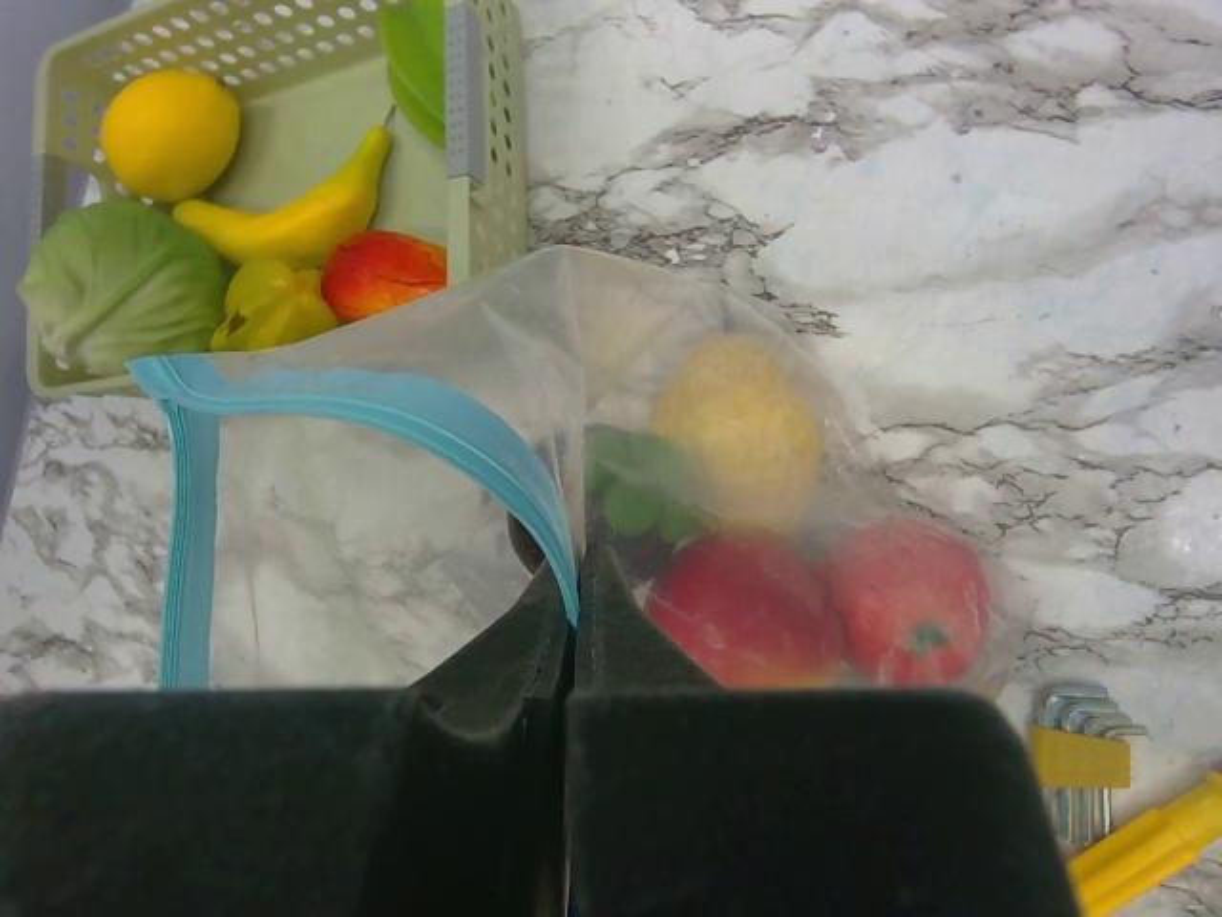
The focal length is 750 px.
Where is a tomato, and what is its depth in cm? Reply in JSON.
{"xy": [915, 598], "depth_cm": 26.8}
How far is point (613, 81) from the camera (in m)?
0.388
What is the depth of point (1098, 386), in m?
0.298
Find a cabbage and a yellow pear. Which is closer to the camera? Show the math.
Cabbage: at (113, 285), depth ≈ 39.2 cm
Yellow pear: at (739, 432), depth ≈ 29.0 cm
Comparison: 29.0 < 39.2
Closer: yellow pear
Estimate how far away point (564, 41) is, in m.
0.401
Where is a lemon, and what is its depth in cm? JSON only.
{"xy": [168, 130], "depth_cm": 43.1}
